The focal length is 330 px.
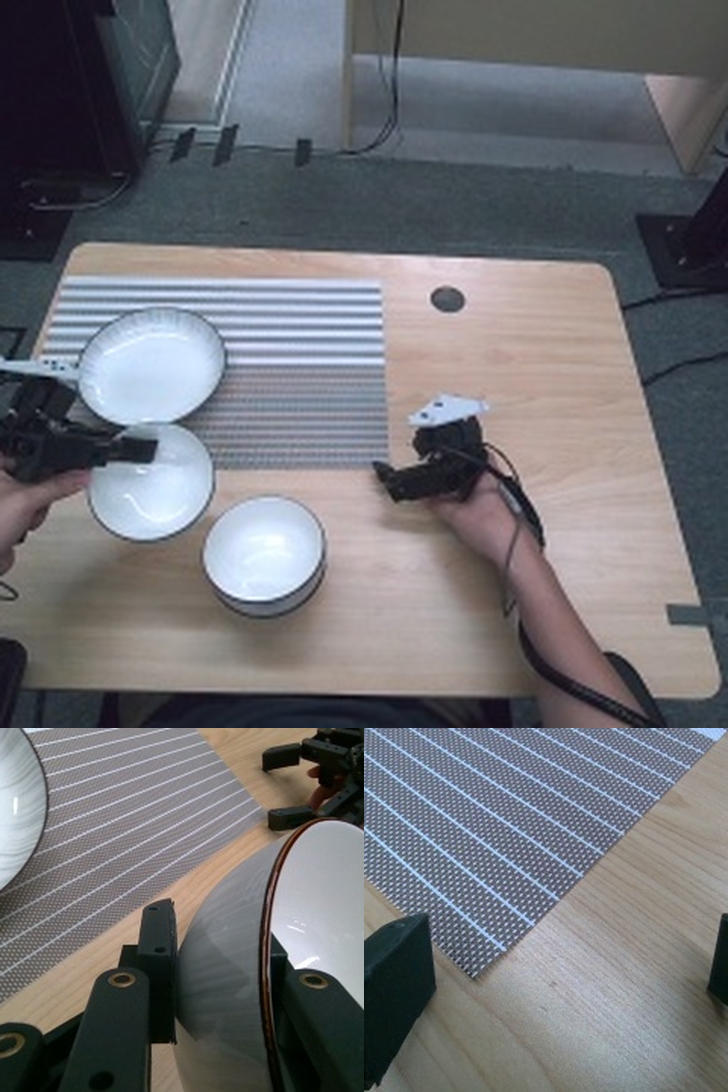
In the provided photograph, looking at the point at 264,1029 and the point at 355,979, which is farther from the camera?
the point at 355,979

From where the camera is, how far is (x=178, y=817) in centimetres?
28.0

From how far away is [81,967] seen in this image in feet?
0.625

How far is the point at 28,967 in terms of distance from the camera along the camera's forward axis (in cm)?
17.6

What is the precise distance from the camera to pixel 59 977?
18.2 cm

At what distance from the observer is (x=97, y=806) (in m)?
0.241

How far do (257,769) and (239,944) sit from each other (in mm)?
345

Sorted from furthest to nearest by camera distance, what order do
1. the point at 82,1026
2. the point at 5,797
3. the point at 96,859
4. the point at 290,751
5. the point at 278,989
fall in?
the point at 290,751, the point at 96,859, the point at 5,797, the point at 278,989, the point at 82,1026

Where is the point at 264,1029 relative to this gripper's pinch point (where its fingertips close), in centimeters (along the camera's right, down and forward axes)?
(1.1, 1.6, -4.8)

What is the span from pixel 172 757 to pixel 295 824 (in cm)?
13.4

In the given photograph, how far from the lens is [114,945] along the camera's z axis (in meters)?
0.206

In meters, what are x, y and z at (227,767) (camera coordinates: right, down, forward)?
(0.046, -0.149, 0.344)

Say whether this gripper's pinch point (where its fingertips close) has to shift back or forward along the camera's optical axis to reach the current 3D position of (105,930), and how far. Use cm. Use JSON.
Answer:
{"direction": "forward", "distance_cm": 9.3}

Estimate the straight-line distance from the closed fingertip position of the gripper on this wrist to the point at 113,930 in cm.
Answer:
10.8

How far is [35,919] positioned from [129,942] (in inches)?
2.31

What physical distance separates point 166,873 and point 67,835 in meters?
0.075

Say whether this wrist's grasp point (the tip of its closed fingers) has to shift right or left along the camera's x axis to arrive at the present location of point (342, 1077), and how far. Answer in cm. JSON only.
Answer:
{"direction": "right", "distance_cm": 1.8}

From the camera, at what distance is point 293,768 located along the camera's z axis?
41.3cm

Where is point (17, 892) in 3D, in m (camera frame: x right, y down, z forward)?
(-0.096, -0.010, 0.188)

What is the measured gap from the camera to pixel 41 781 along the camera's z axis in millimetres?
190

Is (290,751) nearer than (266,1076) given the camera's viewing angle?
No

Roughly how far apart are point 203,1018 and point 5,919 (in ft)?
0.477

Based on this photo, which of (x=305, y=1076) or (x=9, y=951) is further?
(x=9, y=951)

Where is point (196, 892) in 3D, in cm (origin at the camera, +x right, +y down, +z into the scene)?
(1.1, -1.4, 25.7)

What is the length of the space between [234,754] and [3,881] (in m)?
0.294

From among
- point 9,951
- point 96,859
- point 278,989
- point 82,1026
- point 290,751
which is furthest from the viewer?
point 290,751

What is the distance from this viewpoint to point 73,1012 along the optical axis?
179 mm
